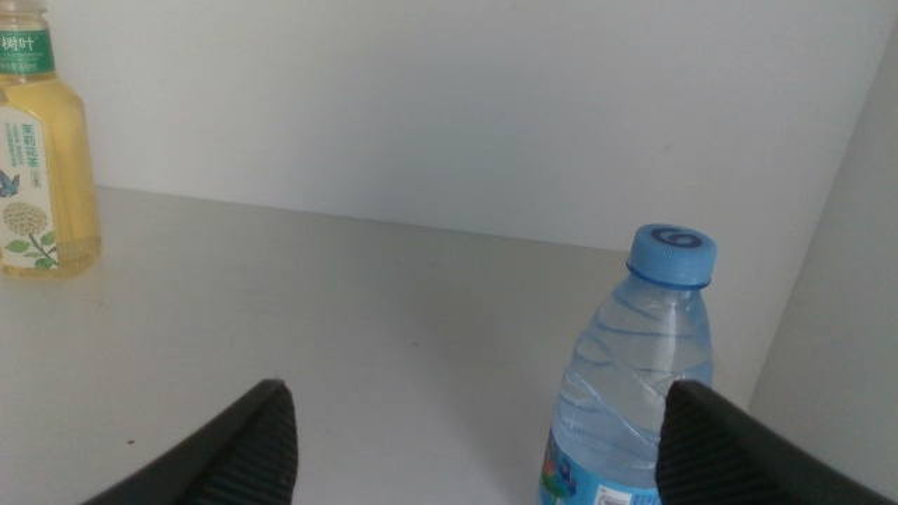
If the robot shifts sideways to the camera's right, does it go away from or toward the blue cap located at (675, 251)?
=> toward
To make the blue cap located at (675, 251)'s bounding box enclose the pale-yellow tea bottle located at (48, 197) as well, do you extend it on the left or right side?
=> left
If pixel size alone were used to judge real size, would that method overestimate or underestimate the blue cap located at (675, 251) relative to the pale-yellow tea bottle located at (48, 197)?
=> overestimate
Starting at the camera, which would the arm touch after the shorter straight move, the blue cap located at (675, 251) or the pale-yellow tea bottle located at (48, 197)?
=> the blue cap
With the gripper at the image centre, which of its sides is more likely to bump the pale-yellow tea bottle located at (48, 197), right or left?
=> left
